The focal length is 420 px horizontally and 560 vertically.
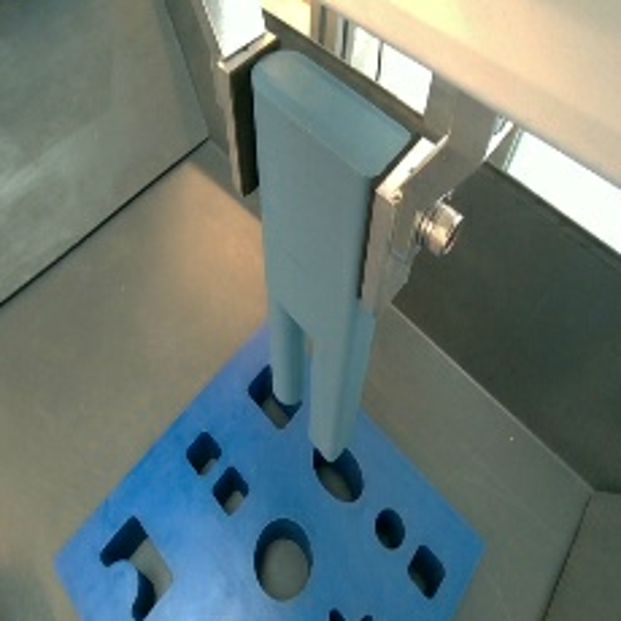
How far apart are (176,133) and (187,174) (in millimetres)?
44

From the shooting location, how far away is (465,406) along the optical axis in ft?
1.425

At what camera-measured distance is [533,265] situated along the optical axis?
0.352 m

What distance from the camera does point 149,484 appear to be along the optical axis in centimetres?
33.0

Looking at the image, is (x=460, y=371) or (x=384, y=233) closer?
(x=384, y=233)

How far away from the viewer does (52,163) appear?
0.472 meters

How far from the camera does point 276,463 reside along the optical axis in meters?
0.345

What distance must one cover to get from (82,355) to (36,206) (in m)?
0.149

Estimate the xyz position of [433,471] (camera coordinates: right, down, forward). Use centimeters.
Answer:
(11.6, 11.4, 40.3)

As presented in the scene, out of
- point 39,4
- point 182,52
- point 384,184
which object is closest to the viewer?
point 384,184

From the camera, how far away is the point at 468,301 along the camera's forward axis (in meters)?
0.411

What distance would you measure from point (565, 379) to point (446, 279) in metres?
0.121

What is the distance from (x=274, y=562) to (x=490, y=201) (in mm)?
290

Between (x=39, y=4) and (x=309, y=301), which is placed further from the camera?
(x=39, y=4)

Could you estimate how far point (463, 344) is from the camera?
1.439ft

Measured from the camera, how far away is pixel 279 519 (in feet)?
1.075

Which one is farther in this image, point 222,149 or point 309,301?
point 222,149

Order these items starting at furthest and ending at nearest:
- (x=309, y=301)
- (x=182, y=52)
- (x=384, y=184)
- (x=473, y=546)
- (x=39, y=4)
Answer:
(x=182, y=52)
(x=39, y=4)
(x=473, y=546)
(x=309, y=301)
(x=384, y=184)

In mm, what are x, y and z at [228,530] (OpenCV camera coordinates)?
(-63, 127, 319)

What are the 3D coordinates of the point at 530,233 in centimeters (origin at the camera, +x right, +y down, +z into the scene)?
(17.4, -4.6, 34.1)

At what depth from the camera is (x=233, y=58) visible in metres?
0.127

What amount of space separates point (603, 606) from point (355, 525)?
19.3 centimetres

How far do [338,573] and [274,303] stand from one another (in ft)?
0.649
